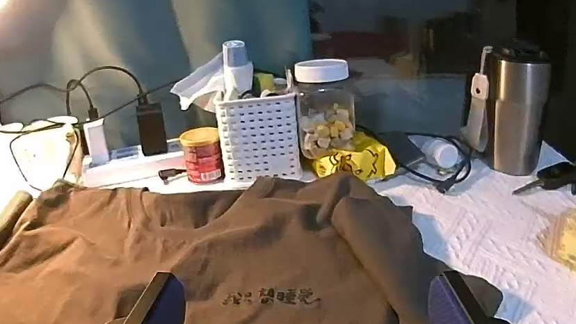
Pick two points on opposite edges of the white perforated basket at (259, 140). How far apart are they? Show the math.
Physical size ~ 9.3 cm
Opposite edges: (220, 141), (297, 135)
Size in pixels = sqrt((297 - 220)**2 + (141 - 135)**2) = 77 px
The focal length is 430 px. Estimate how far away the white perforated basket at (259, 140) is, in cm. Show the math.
Distance = focal length * physical size / size in pixels = 430 * 9.3 / 77 = 51.9 cm
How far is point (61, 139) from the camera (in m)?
0.516
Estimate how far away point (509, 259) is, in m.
0.356
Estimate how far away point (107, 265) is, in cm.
36.8
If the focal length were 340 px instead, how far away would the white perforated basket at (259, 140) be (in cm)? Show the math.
Distance = focal length * physical size / size in pixels = 340 * 9.3 / 77 = 41.1 cm
